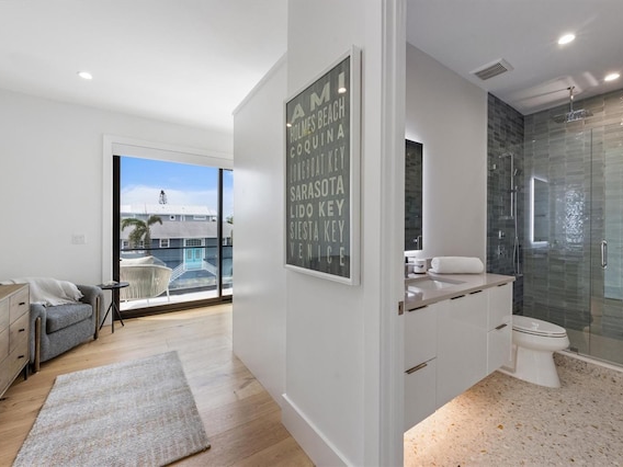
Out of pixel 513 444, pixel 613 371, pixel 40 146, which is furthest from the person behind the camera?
pixel 40 146

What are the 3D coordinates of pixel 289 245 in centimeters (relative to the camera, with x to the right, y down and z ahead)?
(-13, 7, 168)

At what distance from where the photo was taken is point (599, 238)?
9.15 ft

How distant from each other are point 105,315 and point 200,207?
188 centimetres

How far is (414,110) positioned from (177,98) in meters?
2.65

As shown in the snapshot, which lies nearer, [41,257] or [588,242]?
[588,242]

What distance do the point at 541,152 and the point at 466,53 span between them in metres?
1.72

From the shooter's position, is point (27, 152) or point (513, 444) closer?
point (513, 444)

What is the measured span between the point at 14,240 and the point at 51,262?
388 millimetres

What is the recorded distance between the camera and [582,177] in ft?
9.43

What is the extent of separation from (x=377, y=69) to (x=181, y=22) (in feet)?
5.88

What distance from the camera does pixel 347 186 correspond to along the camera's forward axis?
1223mm

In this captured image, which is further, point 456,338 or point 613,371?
point 613,371

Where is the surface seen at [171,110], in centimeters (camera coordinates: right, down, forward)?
(-175, -156, 367)

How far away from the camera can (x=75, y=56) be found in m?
2.52

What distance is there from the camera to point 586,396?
2.00 metres

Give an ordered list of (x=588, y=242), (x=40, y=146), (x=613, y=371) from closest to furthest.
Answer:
(x=613, y=371)
(x=588, y=242)
(x=40, y=146)

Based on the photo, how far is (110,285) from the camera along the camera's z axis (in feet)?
11.4

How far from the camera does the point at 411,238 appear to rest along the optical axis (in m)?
2.25

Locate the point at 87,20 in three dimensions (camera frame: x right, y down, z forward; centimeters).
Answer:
(-158, -151, 208)

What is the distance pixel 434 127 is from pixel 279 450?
254 centimetres

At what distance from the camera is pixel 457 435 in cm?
163

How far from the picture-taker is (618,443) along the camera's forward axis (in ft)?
5.09
